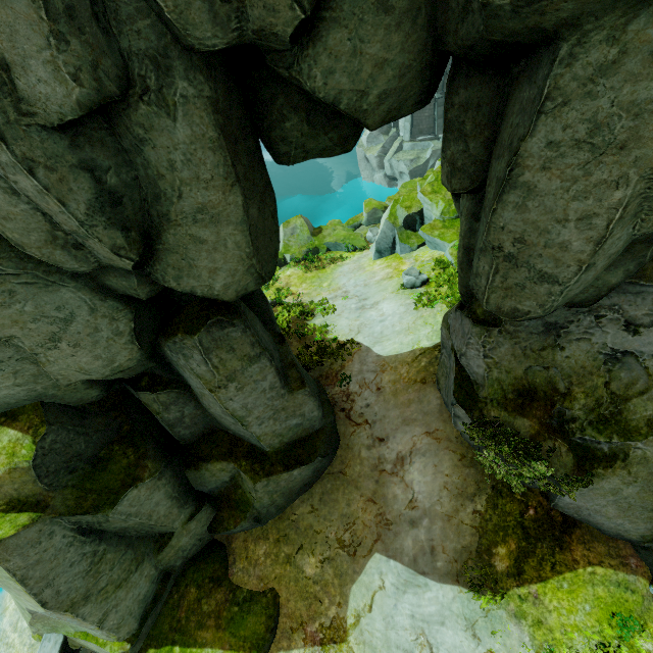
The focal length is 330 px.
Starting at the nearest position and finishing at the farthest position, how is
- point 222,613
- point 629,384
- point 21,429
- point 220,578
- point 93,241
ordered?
point 93,241
point 629,384
point 21,429
point 222,613
point 220,578

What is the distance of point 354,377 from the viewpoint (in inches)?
502

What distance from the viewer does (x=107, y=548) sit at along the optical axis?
27.5ft

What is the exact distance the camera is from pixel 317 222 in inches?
1809

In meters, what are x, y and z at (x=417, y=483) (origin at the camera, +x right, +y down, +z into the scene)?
(2.69, 4.61, 9.60)

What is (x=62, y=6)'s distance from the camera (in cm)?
298

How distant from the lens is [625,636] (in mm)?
6984

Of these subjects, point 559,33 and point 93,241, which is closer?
point 559,33

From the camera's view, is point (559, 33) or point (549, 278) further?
point (549, 278)

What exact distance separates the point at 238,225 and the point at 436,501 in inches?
344

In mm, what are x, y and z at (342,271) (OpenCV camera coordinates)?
(1077, -3717, 22234)

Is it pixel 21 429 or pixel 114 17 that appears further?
pixel 21 429

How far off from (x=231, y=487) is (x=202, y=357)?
17.1 ft

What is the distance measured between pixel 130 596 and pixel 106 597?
0.69 metres

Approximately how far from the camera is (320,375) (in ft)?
44.3

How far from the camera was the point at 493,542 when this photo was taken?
324 inches

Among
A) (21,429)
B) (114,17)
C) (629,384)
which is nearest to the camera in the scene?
(114,17)

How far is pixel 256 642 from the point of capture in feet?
28.0

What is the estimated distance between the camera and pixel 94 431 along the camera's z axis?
842cm

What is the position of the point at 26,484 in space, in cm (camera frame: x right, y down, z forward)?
(-656, 344, 712)

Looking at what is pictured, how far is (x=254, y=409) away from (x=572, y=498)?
7.37 meters

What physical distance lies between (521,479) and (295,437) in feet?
20.5

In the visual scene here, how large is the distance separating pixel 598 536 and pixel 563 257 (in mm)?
7051
